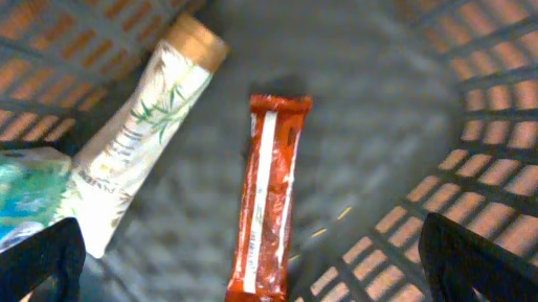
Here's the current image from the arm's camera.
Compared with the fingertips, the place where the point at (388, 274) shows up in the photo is lower.
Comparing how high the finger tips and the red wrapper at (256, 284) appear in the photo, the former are higher.
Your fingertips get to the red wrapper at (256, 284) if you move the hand 0.003 metres right, 0.169 metres down and 0.114 metres forward.
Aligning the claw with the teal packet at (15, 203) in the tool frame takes 0.158 metres left and 0.078 metres down.
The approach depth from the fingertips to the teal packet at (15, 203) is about 0.104 metres.
